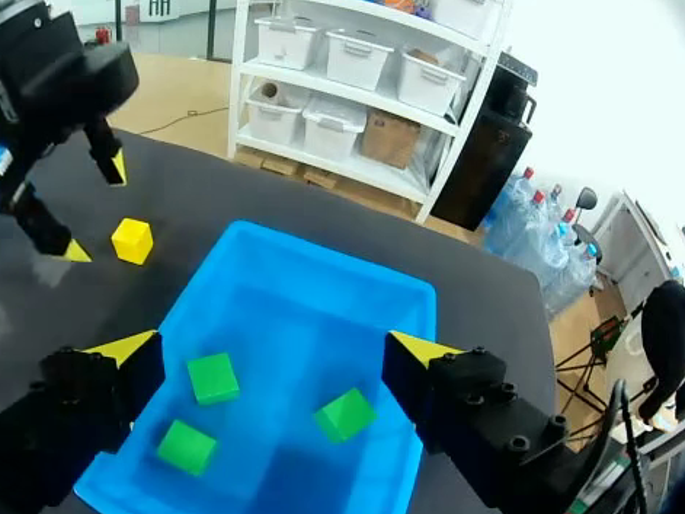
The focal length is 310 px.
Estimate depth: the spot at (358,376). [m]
Looks like 0.246m.
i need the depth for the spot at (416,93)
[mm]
I'd say 1171mm.
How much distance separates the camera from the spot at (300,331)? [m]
Approximately 0.258m.
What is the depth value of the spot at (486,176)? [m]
Roughly 1.413m.
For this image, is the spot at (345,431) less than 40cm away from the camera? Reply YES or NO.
YES
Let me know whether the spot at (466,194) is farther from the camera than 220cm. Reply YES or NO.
NO
